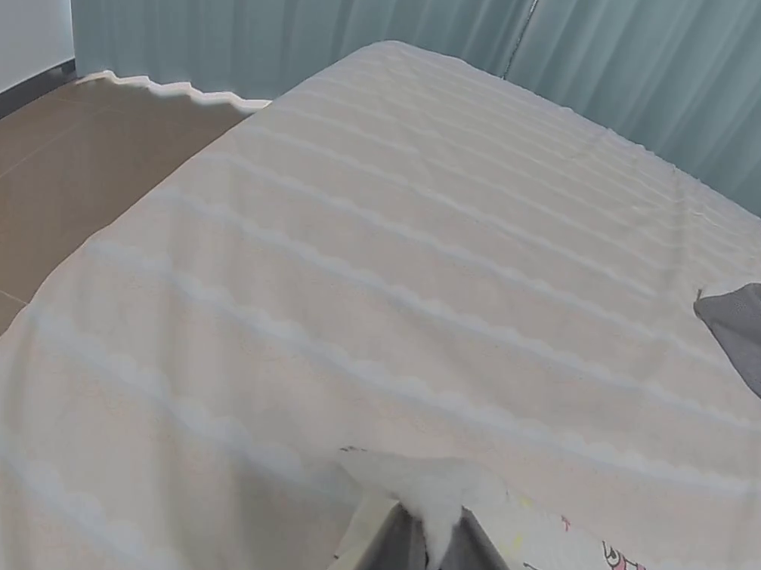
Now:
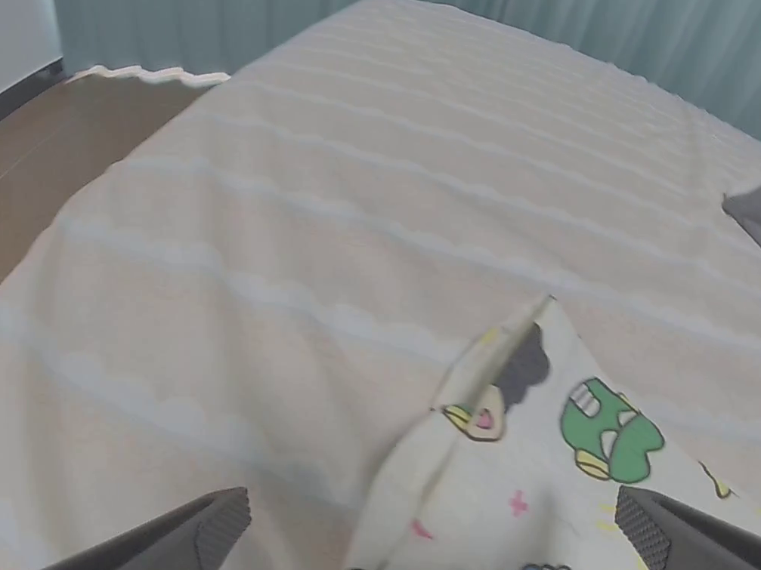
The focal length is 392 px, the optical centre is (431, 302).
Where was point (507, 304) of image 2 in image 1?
[430, 446]
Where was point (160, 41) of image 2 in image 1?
[172, 54]
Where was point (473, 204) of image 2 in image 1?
[421, 327]
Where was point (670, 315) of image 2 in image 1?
[602, 454]
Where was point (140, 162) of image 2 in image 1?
[109, 252]
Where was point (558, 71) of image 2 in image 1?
[551, 143]
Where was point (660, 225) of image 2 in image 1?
[619, 341]
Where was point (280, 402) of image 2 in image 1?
[209, 535]
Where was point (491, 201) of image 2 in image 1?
[441, 322]
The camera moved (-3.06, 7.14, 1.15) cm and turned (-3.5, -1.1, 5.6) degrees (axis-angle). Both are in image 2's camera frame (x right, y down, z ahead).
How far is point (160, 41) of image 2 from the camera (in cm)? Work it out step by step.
Same point in image 1: (172, 54)
Lens distortion: too large to triangulate
Estimated depth ~ 111.0 cm
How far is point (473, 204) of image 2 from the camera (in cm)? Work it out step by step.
Same point in image 1: (421, 327)
Lens distortion: small
Corrected for the turn = (421, 327) rotated by (3.5, 1.1, -5.6) degrees = (430, 304)
Parallax in y = 304 - 204 = 100 px
Pixels from centre = 304 - 302 = 2 px
Depth = (focal length * move down - pixels from centre * move ahead) / parallax = (392 * 7.14 - 2 * 1.15) / 100 = (2798.88 - 2.3) / 100 = 2796.58 / 100 = 28.0 cm
